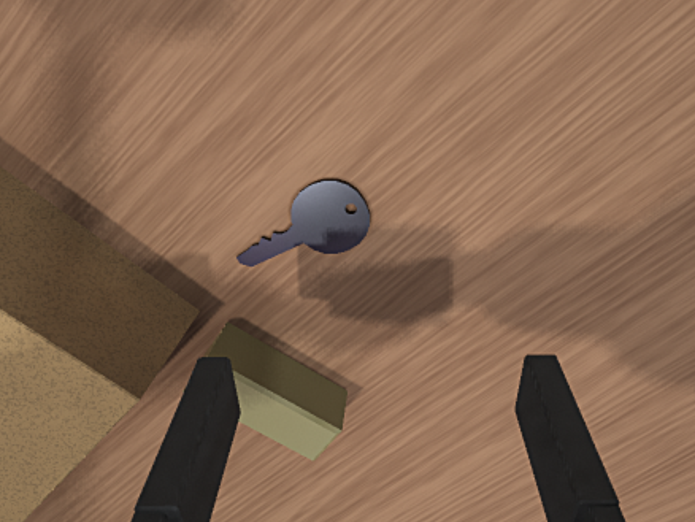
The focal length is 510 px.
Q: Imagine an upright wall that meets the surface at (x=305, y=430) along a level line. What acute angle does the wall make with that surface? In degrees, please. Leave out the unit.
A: 90
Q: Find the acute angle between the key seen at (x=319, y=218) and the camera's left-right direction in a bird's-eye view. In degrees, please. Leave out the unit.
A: 47
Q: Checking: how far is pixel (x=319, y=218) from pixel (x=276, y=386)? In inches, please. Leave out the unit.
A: 2.5
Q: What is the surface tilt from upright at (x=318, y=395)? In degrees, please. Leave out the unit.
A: 0
